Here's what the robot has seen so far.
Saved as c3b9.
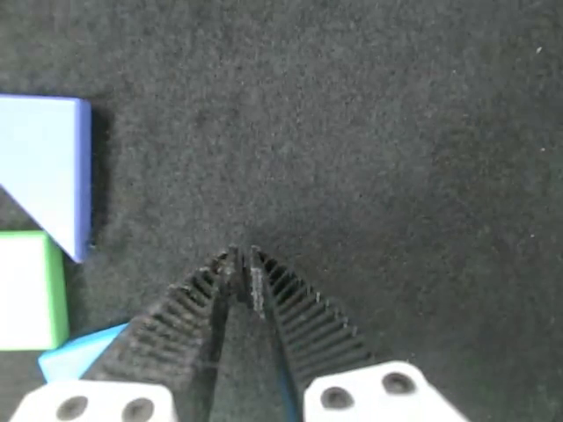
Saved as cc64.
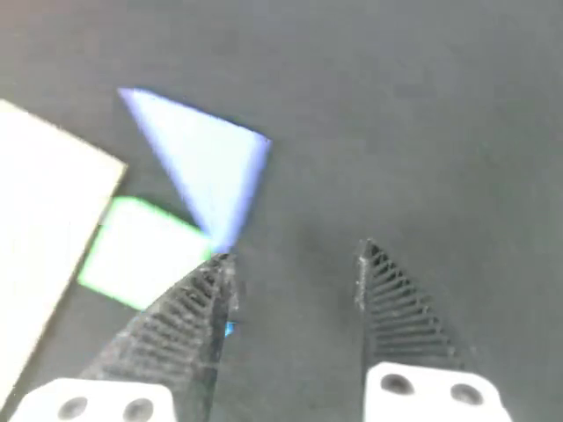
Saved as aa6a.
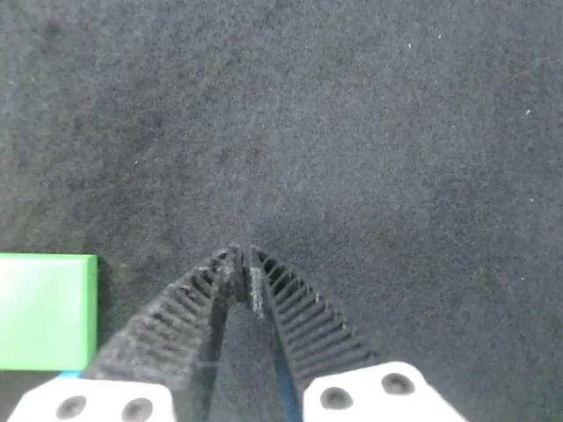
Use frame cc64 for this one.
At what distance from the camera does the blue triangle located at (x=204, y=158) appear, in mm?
151 mm

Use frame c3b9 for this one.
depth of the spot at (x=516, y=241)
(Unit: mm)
130 mm

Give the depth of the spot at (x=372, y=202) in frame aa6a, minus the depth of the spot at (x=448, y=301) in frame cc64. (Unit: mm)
-40 mm

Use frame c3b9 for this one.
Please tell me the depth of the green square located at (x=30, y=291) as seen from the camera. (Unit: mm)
118 mm

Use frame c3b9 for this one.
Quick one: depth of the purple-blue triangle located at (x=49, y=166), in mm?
117 mm

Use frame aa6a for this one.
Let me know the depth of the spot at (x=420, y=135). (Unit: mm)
136 mm

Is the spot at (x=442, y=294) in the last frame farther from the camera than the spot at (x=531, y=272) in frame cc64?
no

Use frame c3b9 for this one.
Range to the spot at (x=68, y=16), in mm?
119 mm

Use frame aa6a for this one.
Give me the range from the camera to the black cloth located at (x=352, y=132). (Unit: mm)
135 mm

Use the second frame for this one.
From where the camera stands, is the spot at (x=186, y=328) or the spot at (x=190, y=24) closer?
the spot at (x=186, y=328)

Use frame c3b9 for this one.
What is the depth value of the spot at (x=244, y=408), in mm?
134 mm

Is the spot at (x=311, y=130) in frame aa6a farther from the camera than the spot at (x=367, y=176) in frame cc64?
no

